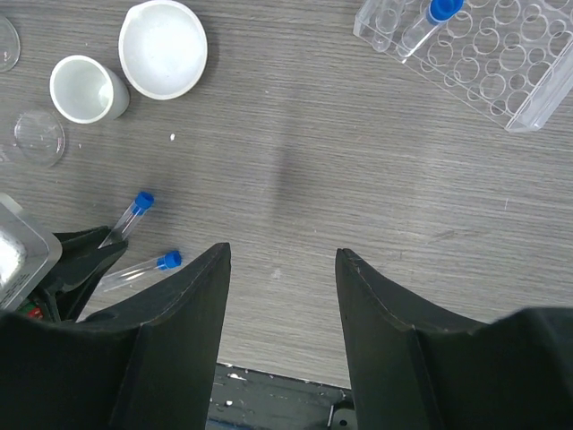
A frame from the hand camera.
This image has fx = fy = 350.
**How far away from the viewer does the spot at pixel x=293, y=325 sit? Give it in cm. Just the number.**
29.4

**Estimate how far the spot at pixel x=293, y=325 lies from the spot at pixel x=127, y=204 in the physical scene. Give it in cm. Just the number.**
17.1

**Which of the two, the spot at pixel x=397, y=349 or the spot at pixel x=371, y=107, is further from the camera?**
spot at pixel x=371, y=107

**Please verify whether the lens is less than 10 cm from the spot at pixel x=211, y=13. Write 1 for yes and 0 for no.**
0

